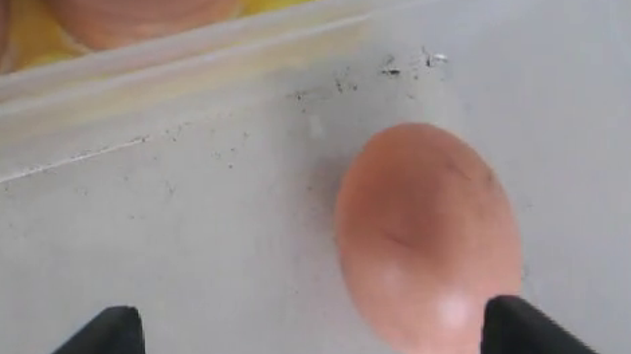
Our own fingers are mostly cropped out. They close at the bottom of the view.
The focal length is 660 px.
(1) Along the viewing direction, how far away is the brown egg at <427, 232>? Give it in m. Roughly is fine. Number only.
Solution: 0.14
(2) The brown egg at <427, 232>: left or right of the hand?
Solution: right
